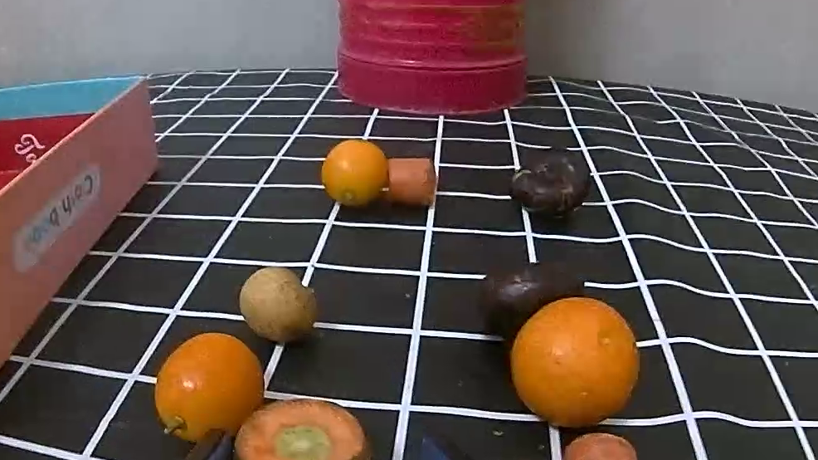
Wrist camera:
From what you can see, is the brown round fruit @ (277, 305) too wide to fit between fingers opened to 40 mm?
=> nope
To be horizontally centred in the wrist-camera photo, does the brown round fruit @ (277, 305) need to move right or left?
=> right
